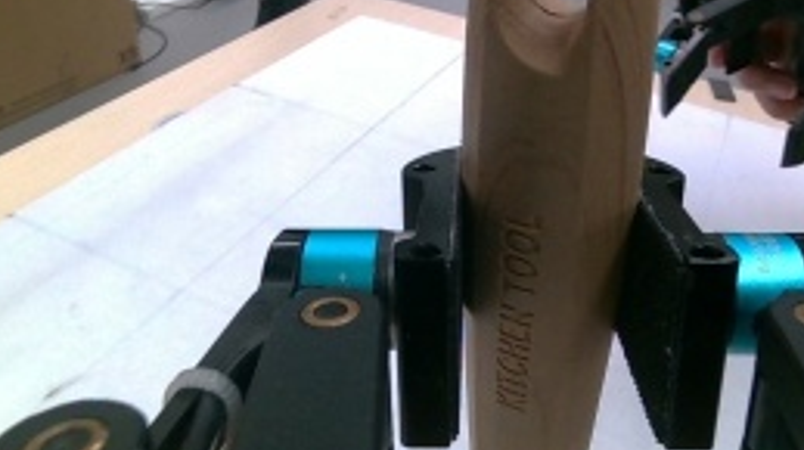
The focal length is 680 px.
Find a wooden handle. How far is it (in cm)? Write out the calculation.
Pixel: (557, 94)
Edges: (462, 147), (642, 159)
Span in the image = sqrt((642 - 462)^2 + (159 - 147)^2) = 180 px
Real span: about 2.3 cm
Distance = focal length * real span / span in the image = 680 * 2.3 / 180 = 8.7 cm
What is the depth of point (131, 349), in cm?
33.0
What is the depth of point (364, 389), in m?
0.059
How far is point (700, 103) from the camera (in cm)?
63.0
